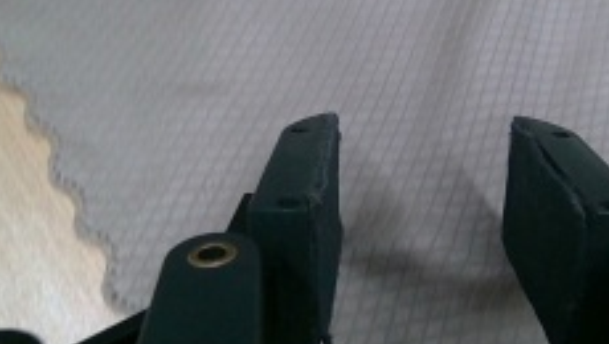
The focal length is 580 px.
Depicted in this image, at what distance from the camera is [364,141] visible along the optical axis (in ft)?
0.394

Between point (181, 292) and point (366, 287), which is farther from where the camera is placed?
point (366, 287)

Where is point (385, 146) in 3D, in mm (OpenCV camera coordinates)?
(17, -5, 119)

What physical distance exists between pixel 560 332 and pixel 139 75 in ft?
0.331

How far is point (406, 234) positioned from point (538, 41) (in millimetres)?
57

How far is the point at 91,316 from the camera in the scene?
0.110 meters

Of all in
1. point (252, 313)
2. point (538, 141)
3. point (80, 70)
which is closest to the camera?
point (252, 313)

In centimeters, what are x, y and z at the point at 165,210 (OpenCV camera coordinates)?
(-2.7, 0.7, 11.8)

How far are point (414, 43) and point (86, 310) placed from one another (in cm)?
8.6

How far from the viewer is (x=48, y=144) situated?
126 mm

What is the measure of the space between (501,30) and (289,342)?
3.57 inches

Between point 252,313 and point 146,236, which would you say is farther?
point 146,236

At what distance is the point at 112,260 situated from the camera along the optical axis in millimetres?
114

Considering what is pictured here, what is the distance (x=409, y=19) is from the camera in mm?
133

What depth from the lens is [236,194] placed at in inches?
4.62

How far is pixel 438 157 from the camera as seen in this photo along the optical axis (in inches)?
4.60

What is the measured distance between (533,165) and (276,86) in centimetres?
6.4

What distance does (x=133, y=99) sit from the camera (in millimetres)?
129

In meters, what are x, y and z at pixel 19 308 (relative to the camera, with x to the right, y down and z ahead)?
(-0.051, 0.024, 0.112)

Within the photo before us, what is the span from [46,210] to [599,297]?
101 millimetres

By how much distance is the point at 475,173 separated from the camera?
115 millimetres

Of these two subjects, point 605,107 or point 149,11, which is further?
point 149,11

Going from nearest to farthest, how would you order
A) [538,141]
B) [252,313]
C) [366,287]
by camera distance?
[252,313], [538,141], [366,287]
